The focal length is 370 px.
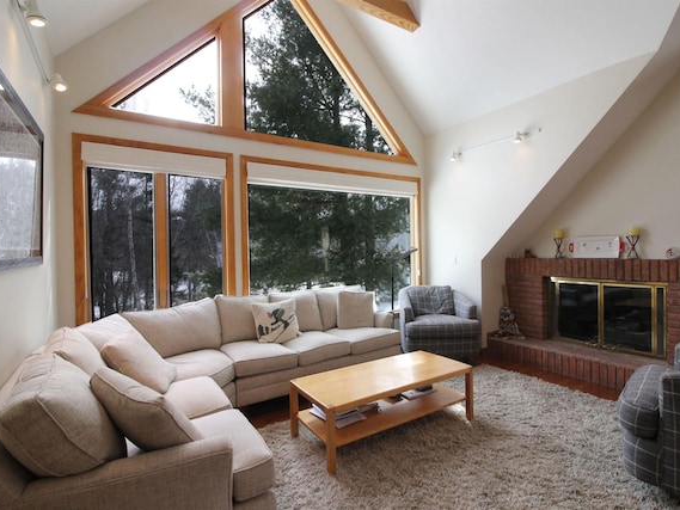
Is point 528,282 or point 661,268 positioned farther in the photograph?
point 528,282

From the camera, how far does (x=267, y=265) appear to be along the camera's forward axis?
3.97 m

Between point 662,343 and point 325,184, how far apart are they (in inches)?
144

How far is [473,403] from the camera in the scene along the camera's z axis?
2952 millimetres

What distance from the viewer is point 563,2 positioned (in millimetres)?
2977

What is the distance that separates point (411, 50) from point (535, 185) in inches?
79.8

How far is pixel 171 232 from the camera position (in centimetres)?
345

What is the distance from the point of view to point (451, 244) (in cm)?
472

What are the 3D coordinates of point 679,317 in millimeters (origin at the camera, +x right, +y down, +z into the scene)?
(2995, 548, 3217)

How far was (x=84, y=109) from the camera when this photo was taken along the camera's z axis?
10.0 ft

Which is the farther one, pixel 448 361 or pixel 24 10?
pixel 448 361

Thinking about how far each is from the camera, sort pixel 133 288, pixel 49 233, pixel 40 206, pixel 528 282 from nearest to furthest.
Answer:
pixel 40 206, pixel 49 233, pixel 133 288, pixel 528 282

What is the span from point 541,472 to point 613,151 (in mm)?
3251

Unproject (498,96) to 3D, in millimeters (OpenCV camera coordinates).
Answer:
(1730, -1728, 4006)

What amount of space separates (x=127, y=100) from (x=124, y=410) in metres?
2.94

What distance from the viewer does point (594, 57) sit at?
3.20 meters

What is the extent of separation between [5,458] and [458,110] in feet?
15.5

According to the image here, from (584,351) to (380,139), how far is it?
334cm

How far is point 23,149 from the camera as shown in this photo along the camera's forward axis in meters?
1.95

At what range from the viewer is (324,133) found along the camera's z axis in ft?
14.2

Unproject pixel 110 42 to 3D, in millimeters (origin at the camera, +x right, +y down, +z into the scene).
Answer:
(-1927, -1790, 3171)

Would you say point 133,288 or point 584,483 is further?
point 133,288

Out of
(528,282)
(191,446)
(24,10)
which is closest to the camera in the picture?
(191,446)
